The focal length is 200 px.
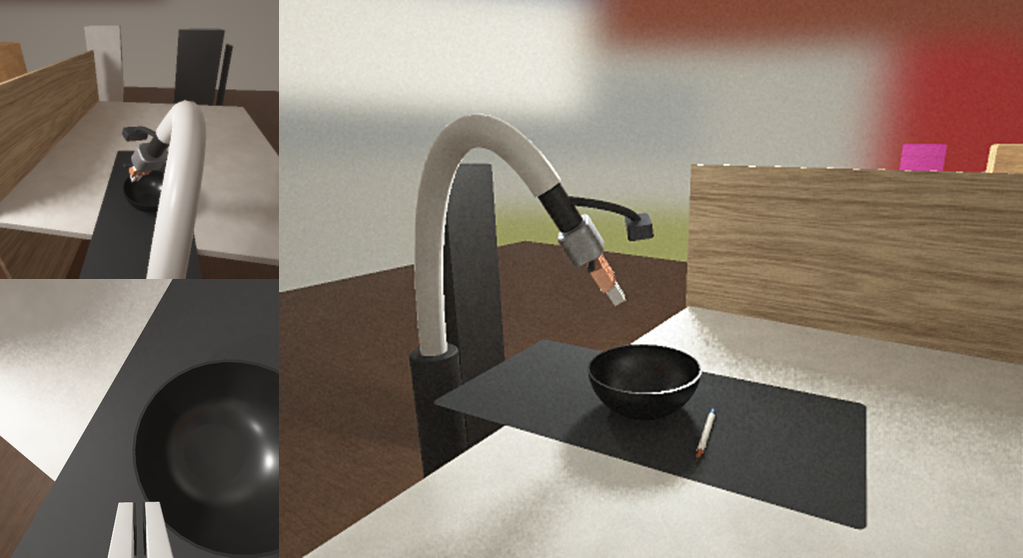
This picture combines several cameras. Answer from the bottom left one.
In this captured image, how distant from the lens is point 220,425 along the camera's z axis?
268 mm

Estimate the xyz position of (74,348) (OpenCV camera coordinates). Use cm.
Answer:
(-10.5, -11.1, 32.7)

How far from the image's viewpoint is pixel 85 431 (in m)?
0.298

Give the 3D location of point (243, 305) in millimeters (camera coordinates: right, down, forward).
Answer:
(148, -161, 298)

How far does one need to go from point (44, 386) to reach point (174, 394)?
0.210 m

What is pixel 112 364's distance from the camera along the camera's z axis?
12.29 inches

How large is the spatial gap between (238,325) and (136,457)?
240mm

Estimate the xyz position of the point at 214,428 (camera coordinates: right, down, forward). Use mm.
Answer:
(98, 13, 268)

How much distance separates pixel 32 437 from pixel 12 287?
28.2 centimetres

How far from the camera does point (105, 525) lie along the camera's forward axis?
0.269 metres

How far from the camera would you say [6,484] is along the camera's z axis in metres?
1.206

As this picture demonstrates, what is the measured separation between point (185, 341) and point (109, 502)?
253mm

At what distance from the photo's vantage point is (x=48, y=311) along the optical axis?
348 millimetres

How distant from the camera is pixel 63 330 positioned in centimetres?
33.7

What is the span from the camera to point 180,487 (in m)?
0.250

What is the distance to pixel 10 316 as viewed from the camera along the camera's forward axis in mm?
359
